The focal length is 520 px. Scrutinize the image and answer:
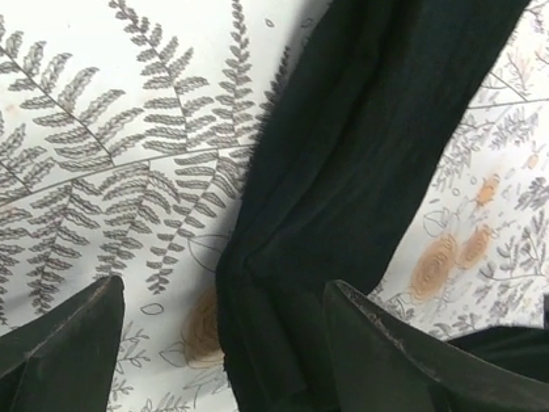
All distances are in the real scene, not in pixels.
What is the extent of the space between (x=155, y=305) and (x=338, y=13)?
118 mm

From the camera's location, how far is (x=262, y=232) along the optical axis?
0.610 feet

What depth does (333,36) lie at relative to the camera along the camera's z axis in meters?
0.180

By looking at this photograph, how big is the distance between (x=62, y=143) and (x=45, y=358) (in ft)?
0.226

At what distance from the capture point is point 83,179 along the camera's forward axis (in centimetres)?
14.3

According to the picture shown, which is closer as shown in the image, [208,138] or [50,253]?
[50,253]

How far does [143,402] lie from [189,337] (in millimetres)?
30

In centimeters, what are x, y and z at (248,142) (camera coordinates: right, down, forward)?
(-0.9, -2.2, 17.7)

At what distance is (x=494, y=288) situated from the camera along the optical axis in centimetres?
36.9

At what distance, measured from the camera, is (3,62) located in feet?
0.389

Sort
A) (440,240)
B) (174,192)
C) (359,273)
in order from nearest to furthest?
(174,192)
(359,273)
(440,240)

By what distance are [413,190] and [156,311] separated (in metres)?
0.129

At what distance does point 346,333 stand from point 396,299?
6.70 inches

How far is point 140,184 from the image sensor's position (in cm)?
15.6

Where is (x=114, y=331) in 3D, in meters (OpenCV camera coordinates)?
(-0.044, 0.034, 0.136)

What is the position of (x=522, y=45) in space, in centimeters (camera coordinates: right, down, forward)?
(12.3, -8.0, 27.0)

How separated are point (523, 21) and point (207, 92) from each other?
0.598 feet

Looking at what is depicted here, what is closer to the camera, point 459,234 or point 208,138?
point 208,138

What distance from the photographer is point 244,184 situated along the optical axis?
18.3 centimetres

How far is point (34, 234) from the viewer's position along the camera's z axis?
0.455 feet

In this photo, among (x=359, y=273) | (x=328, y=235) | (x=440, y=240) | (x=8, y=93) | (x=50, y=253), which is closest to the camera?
(x=8, y=93)

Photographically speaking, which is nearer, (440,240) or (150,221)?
(150,221)

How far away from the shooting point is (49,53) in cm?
12.5
